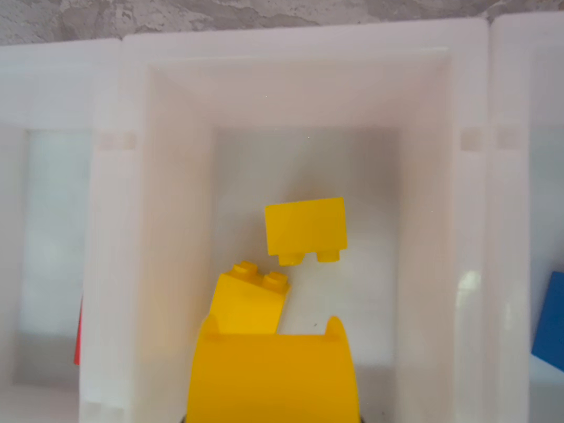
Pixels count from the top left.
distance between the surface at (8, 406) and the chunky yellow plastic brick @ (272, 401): 7.9 inches
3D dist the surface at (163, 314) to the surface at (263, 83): 3.7 inches
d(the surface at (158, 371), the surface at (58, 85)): 4.5 inches
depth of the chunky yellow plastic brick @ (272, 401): 2.5 inches
